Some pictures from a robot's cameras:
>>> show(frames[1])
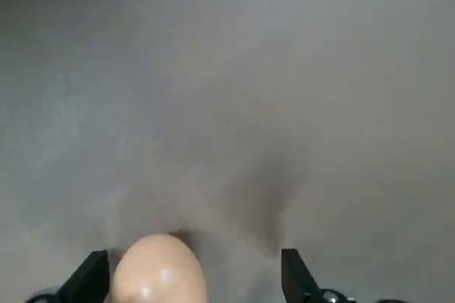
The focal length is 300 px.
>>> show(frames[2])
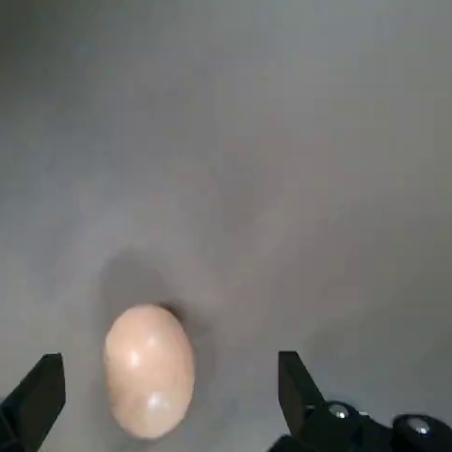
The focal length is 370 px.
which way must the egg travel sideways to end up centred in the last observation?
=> right
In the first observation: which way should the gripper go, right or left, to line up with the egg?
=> left
